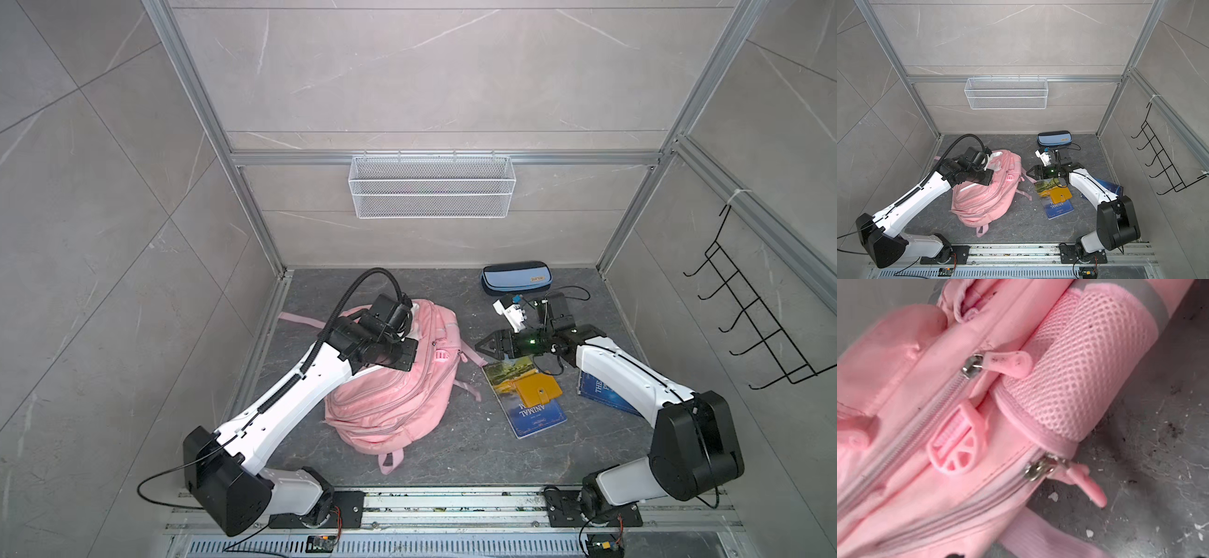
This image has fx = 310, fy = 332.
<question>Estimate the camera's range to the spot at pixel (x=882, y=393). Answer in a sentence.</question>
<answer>The scene depth at the spot at pixel (x=882, y=393) is 222 mm.</answer>
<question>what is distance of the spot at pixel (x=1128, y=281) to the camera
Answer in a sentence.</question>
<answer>The distance from the camera to the spot at pixel (x=1128, y=281) comes out to 144 mm.</answer>
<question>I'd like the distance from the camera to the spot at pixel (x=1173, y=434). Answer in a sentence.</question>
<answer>Seen from the camera, the spot at pixel (x=1173, y=434) lies at a depth of 231 mm.</answer>
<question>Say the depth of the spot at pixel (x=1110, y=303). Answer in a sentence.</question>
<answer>The spot at pixel (x=1110, y=303) has a depth from the camera of 141 mm.</answer>
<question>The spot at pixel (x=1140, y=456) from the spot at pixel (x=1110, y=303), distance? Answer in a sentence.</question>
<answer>The segment joining the spot at pixel (x=1140, y=456) and the spot at pixel (x=1110, y=303) has a length of 147 mm.</answer>
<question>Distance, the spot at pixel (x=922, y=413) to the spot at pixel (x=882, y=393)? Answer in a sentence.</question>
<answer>The spot at pixel (x=882, y=393) lies at a distance from the spot at pixel (x=922, y=413) of about 47 mm.</answer>
